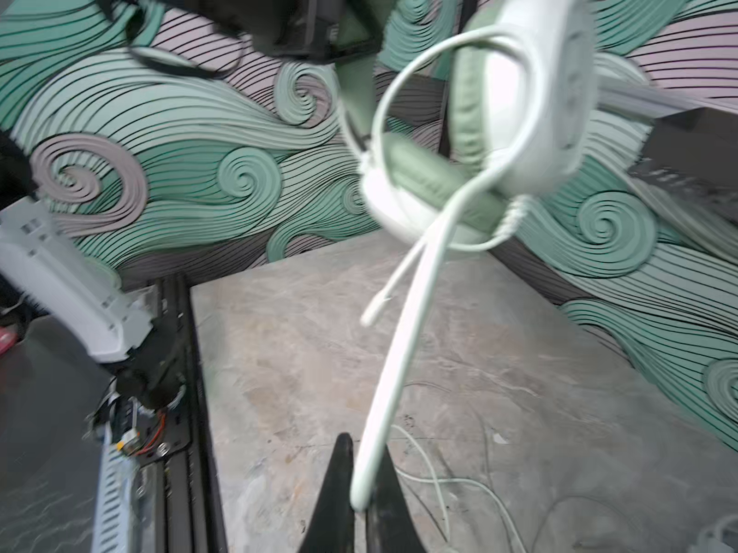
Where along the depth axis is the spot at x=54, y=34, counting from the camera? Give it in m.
Around 0.439 metres.
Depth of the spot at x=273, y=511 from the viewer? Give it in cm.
That's 41.6 centimetres.
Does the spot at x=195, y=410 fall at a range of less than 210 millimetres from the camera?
No
